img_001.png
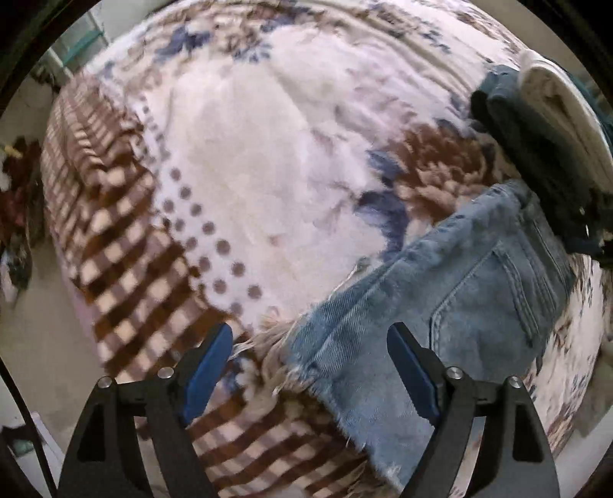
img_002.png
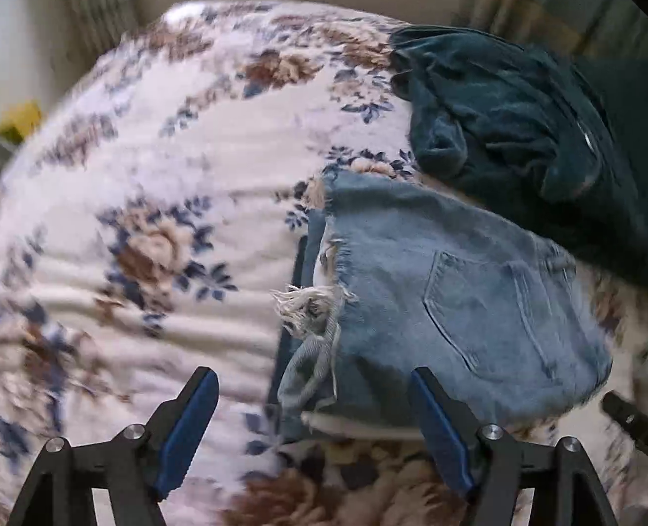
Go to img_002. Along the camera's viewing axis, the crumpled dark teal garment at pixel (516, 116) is 45.3 cm out.
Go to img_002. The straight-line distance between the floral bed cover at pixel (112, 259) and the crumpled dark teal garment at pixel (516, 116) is 73.7 cm.
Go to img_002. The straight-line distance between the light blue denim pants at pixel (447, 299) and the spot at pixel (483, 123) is 43.7 cm.
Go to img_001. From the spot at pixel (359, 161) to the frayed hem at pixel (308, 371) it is 17.0 cm.
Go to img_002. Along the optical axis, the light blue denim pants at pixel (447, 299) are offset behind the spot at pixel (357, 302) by 3.8 cm.
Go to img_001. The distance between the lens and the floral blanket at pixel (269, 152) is 17.9 cm.
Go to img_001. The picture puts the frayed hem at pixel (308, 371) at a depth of 14.6 cm.
